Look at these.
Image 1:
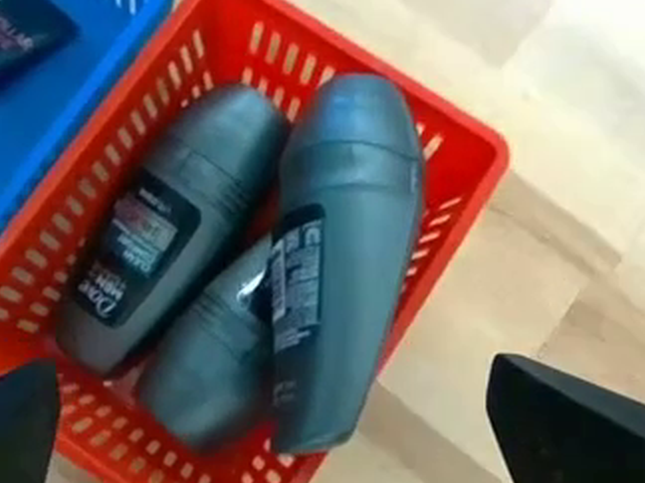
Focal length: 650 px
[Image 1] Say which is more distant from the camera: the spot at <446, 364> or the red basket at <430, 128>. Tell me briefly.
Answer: Looks like the spot at <446, 364>.
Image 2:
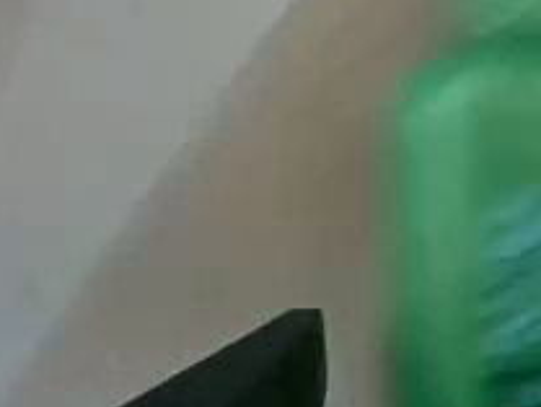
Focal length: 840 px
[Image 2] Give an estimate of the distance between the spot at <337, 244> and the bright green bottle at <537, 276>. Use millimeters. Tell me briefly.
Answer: The distance is about 26 millimeters.
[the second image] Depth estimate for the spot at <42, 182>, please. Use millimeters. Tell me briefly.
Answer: That's 102 millimeters.
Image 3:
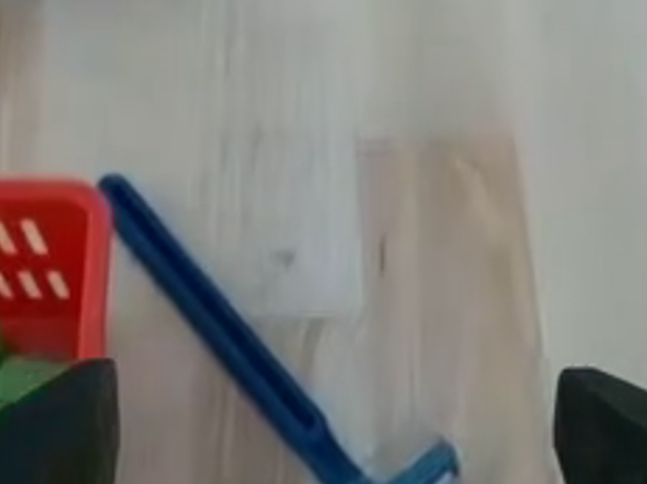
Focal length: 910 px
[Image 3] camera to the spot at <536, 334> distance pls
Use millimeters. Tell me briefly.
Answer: 222 millimeters, roughly.
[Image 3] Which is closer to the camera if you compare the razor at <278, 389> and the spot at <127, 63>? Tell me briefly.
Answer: Looks like the razor at <278, 389>.
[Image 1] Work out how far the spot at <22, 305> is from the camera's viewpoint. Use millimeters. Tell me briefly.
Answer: That's 205 millimeters.
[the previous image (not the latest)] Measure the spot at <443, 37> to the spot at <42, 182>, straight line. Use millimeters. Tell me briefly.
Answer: About 48 millimeters, straight-line.
